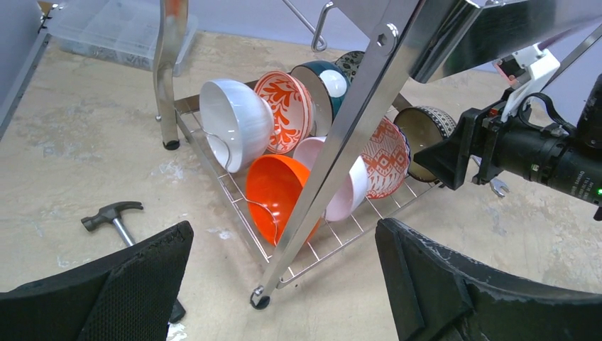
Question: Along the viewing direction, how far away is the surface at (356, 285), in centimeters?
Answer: approximately 41.1cm

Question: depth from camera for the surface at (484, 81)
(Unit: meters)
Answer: approximately 0.798m

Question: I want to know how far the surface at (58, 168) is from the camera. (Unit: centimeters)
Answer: approximately 39.7cm

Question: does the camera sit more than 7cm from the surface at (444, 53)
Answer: yes

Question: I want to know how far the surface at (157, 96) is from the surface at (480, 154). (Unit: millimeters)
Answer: approximately 386mm

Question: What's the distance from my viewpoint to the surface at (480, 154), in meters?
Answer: approximately 0.347m

